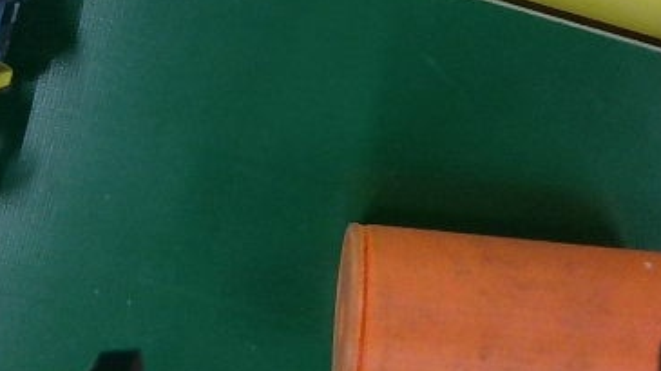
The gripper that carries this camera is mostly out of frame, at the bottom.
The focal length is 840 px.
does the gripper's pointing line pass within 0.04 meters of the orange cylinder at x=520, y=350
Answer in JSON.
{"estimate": true}
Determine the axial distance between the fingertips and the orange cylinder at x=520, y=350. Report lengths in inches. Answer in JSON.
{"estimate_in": 0.7}
